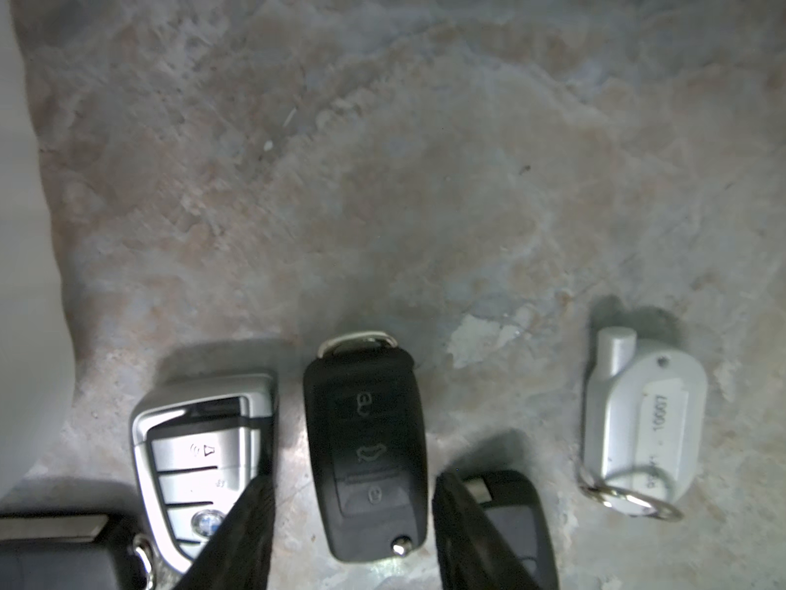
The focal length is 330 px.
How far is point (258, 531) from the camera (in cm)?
7.9
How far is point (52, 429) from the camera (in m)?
0.10
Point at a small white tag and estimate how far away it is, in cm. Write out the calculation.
Pixel: (642, 423)
Endpoints: (629, 515), (652, 340)
Size in the image = sqrt((652 - 629)^2 + (515 - 340)^2) = 177 px
Physical size: about 5.3 cm
Depth = focal length * physical size / size in the image = 330 * 5.3 / 177 = 9.9 cm
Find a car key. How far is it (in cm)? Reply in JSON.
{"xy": [366, 440], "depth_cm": 9.0}
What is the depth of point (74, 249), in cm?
9.0
